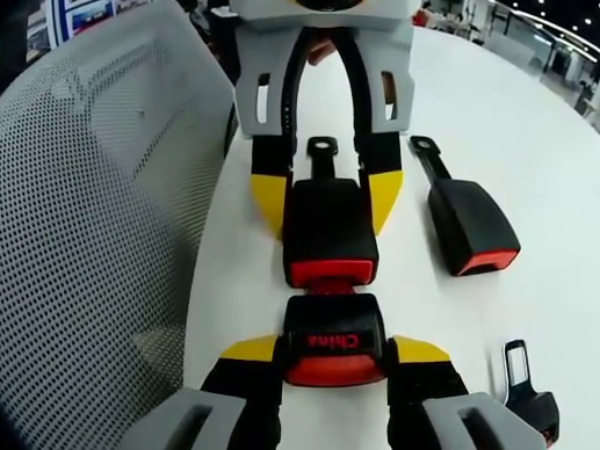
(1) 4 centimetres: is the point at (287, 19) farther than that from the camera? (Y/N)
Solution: Y
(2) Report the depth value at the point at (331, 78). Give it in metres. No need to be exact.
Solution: approx. 0.36 metres
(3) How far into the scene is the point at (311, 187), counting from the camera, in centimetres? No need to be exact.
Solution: approx. 17 centimetres
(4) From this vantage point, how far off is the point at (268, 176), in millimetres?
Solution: approx. 146 millimetres
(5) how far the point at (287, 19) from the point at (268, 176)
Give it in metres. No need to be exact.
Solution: approx. 0.09 metres
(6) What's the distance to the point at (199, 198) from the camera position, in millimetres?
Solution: approx. 213 millimetres
